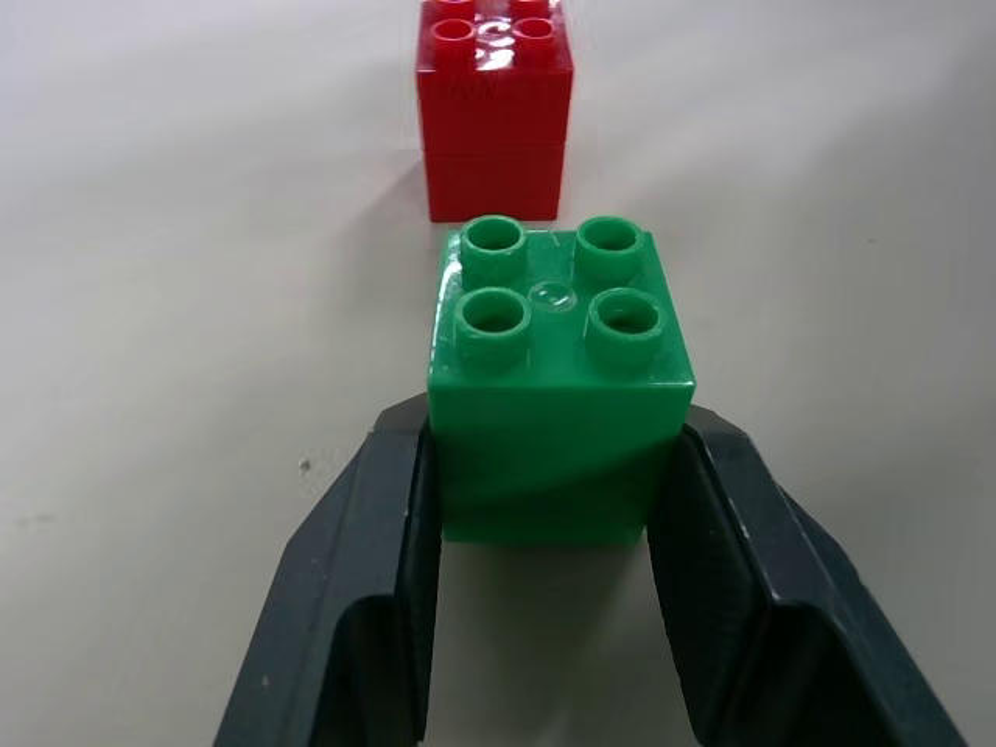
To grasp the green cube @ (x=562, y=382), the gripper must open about 32 mm.
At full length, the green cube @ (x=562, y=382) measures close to 49 mm.
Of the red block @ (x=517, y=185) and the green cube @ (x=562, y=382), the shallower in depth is the green cube.
